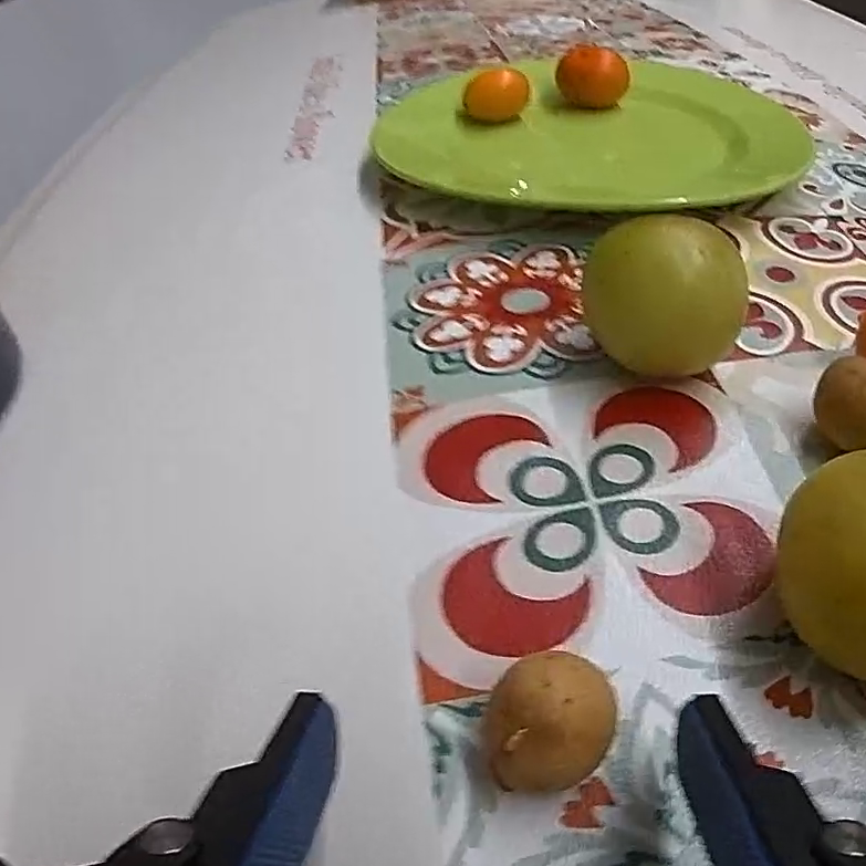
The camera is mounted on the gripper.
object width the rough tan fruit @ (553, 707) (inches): 1.0
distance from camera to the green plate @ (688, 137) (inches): 11.8
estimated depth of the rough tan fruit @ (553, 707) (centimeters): 11.9
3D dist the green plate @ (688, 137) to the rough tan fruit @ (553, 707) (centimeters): 30.8
